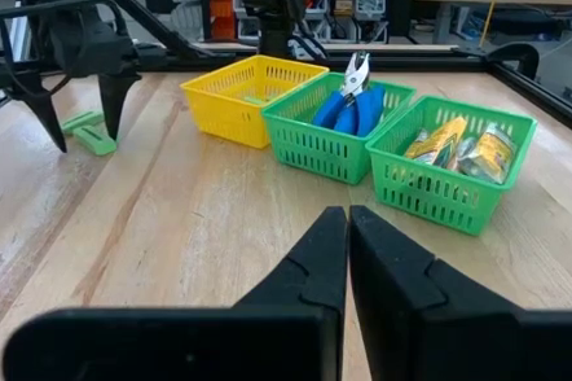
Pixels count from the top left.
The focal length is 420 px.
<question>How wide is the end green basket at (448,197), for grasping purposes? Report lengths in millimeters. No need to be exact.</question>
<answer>115</answer>
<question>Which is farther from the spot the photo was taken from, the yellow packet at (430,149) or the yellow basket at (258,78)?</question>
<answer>yellow basket</answer>
